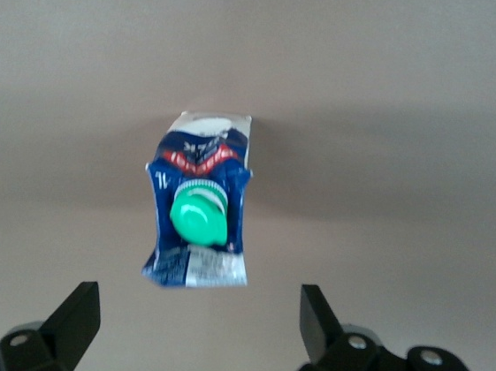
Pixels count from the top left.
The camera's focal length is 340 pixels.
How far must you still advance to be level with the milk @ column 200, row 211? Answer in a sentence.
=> The remaining forward travel before the fingers are even with the milk @ column 200, row 211 is 0.020 m.
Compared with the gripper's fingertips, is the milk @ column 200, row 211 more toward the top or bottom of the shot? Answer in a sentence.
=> The milk @ column 200, row 211 is closer to the top edge than the gripper's fingertips.
